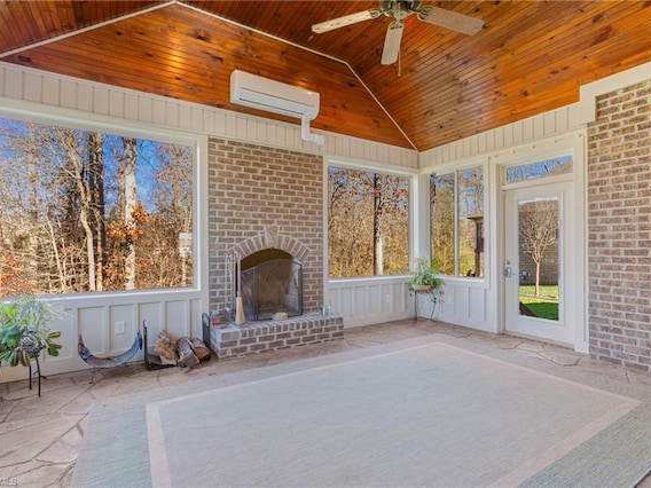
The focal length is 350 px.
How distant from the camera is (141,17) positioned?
379 centimetres

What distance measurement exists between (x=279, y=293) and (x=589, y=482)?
3620mm

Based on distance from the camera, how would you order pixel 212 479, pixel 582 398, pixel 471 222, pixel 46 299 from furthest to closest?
1. pixel 471 222
2. pixel 46 299
3. pixel 582 398
4. pixel 212 479

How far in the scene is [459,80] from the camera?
4.49 m

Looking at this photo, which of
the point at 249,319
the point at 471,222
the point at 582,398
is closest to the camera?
the point at 582,398

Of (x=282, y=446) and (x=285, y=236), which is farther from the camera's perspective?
(x=285, y=236)

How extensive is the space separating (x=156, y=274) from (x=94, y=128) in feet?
5.60

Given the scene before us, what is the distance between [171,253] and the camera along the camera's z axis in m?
4.24

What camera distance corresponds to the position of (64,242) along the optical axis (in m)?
3.72

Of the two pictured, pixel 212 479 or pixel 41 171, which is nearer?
pixel 212 479

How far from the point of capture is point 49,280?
3645 millimetres

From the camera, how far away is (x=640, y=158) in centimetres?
345

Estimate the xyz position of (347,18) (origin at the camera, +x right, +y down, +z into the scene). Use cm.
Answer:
(18, -180, 279)

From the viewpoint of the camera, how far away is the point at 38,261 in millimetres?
3602

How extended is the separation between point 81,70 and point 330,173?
3206 millimetres

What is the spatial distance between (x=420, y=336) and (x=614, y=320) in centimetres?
219

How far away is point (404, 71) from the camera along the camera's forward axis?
4776mm

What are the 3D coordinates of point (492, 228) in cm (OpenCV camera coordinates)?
(242, -22, 500)

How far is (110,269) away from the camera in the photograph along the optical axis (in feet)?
12.8

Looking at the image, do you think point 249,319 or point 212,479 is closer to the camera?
point 212,479

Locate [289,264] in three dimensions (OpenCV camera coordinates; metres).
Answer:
(-0.49, 0.28, 4.86)

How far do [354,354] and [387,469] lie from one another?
6.83 ft

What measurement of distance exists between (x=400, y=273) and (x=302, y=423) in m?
3.97
